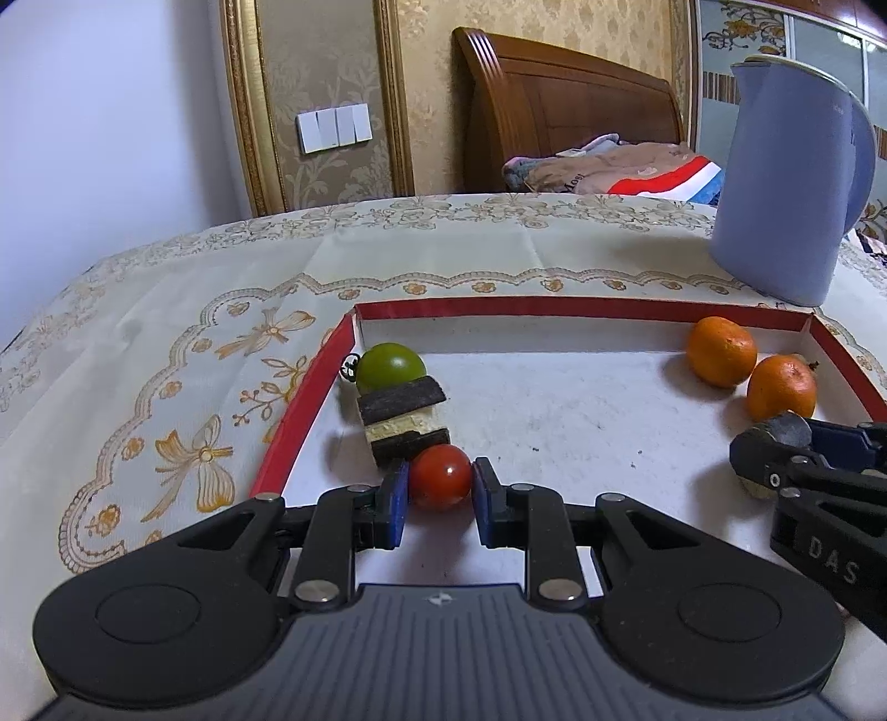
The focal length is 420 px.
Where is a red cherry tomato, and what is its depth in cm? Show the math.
Position in the image: (440, 476)
Endpoints: (440, 443), (440, 511)
Size in the image = 511 - 443 = 68 px
True size ≈ 2.5 cm
Depth = focal length × true size / size in the image = 420 × 2.5 / 68 = 15.4 cm
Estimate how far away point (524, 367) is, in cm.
23.1
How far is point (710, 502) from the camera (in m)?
0.150
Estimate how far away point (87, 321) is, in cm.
34.5
